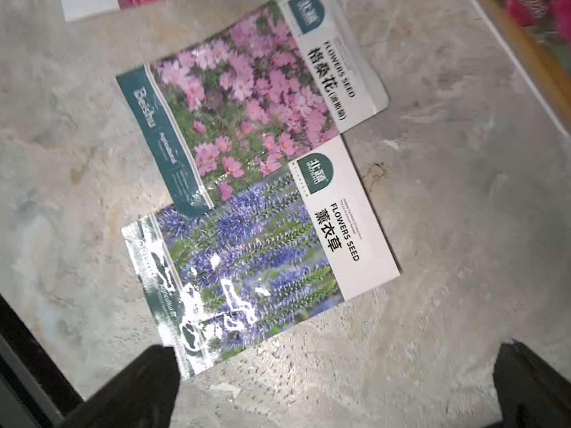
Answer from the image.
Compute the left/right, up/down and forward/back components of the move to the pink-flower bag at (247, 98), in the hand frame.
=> 2.4 inches left, 0.9 inches up and 6.9 inches forward in the hand's frame.
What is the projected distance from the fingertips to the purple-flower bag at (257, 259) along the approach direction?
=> The purple-flower bag at (257, 259): 5.1 inches.
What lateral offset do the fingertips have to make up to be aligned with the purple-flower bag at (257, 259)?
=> It comes to 2.1 inches left.
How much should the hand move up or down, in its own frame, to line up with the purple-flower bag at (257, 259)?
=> For the arm to point straight at the purple-flower bag at (257, 259), its up/down shift in the tool frame is 2.9 inches down.
